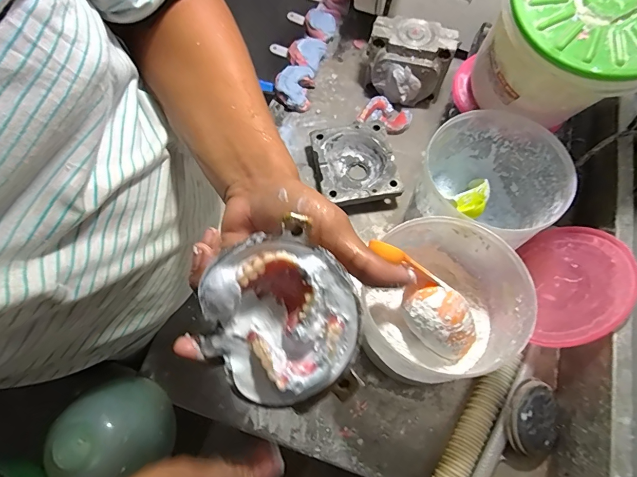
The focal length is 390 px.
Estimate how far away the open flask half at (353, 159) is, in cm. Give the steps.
Edge pixels: (312, 173), (394, 156)
Actual span ≈ 12.6 cm
Apparent span = √((394 - 312)² + (173 - 156)²) = 84 px
Distance = focal length · actual span / apparent span = 390 · 12.6 / 84 = 58.5 cm
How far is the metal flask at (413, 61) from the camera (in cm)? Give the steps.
Edge pixels: (367, 48), (457, 48)
Actual span ≈ 14.4 cm
Apparent span = 457 - 367 = 90 px
Distance = focal length · actual span / apparent span = 390 · 14.4 / 90 = 62.4 cm
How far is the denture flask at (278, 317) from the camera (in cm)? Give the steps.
Edge pixels: (284, 229), (284, 406)
Actual span ≈ 11.4 cm
Apparent span = 406 - 229 = 177 px
Distance = focal length · actual span / apparent span = 390 · 11.4 / 177 = 25.1 cm
